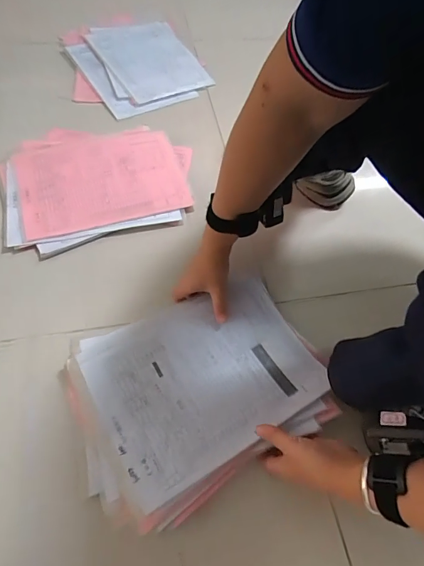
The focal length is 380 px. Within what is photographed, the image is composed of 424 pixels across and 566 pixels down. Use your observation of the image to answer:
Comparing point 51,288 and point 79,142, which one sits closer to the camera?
point 51,288

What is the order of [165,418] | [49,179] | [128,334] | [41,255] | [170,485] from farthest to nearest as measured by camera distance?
1. [49,179]
2. [41,255]
3. [128,334]
4. [165,418]
5. [170,485]

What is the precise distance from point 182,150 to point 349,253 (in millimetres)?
401

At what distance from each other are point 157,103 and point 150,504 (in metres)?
0.814

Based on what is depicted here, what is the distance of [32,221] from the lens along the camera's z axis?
66.3 centimetres

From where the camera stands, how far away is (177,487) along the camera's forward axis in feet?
1.455

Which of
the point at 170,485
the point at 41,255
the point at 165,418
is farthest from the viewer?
the point at 41,255

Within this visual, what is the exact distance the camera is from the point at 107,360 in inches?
21.10

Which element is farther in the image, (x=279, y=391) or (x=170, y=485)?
(x=279, y=391)

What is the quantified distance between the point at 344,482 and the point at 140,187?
580mm

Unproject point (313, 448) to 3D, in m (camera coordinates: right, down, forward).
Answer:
(0.111, 0.182, 0.415)

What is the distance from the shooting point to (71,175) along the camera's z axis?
0.727 metres

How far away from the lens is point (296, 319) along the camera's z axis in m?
0.618

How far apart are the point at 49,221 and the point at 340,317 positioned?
525mm

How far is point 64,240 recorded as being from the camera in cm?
65.1

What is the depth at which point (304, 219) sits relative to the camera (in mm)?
732

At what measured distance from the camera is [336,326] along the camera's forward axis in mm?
615

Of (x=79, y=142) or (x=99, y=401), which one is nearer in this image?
(x=99, y=401)

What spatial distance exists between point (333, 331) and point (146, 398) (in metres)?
0.308

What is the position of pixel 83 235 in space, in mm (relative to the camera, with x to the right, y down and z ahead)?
(-224, -83, 660)

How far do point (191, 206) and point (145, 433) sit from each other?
0.409 metres

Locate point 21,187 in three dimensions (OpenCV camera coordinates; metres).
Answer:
(-0.351, -0.174, 0.694)

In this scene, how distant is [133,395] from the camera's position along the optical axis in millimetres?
518
